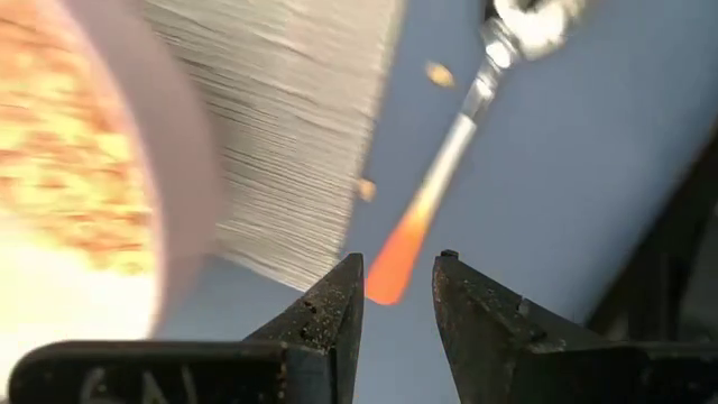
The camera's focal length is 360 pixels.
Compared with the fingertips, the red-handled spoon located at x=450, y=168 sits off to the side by 0.03 meters right.
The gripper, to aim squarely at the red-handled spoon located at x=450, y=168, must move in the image up.
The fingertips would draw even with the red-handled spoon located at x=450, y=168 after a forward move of 0.07 meters.
